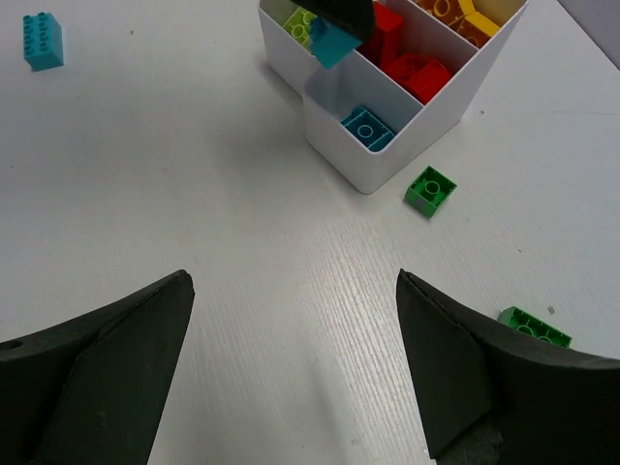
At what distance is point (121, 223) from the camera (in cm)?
35.5

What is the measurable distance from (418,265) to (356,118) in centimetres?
14.2

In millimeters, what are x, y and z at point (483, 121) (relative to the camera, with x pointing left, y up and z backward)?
(-179, 121, -390)

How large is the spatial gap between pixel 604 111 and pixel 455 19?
8.55 inches

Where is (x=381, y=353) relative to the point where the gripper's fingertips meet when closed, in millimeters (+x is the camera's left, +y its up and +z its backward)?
(-64, -77, -160)

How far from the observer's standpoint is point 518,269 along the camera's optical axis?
1.090ft

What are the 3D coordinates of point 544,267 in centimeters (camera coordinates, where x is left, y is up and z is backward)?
(-20.8, -2.6, -33.3)

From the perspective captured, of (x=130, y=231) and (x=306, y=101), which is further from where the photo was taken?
(x=130, y=231)

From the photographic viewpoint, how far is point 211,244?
13.62 inches

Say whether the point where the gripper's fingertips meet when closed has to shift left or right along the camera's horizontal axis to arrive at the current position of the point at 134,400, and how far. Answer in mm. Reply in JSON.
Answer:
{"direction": "left", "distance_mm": 41}

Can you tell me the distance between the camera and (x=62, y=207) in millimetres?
362

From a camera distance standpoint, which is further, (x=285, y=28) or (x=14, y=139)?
(x=14, y=139)

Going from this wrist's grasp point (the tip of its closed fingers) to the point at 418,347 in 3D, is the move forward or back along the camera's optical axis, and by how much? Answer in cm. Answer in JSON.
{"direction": "back", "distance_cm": 2.6}

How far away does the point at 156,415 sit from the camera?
4.59 inches

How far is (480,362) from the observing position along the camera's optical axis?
8.0 cm

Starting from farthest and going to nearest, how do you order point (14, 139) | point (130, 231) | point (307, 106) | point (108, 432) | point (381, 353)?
point (14, 139) > point (130, 231) > point (307, 106) > point (381, 353) > point (108, 432)

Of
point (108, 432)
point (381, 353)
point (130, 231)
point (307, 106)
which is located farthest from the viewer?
point (130, 231)

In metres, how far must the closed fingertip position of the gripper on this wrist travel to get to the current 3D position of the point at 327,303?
0.181

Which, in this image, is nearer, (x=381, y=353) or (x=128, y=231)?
(x=381, y=353)

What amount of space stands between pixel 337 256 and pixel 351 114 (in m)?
0.133

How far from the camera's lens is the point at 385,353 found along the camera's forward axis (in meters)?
0.309

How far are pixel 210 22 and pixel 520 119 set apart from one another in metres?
0.367

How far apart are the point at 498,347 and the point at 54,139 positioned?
1.494ft

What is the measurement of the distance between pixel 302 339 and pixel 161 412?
200mm

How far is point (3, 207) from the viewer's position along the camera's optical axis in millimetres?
363

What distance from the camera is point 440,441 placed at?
0.102 m

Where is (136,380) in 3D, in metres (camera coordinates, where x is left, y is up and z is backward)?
(0.047, -0.039, -0.102)
